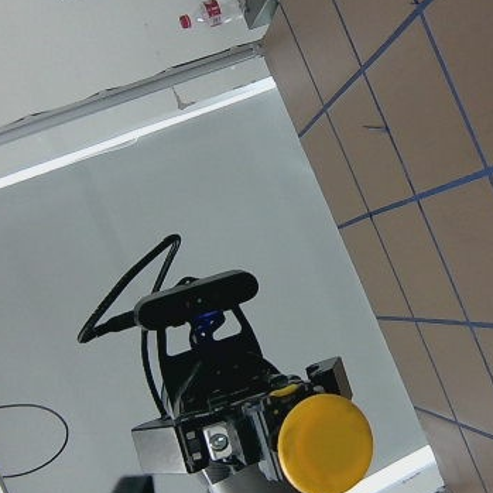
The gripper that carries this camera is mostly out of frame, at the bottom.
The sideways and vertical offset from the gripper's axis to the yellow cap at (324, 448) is 5 mm left and 24 mm down.
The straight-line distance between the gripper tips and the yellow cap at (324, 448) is 87 mm.
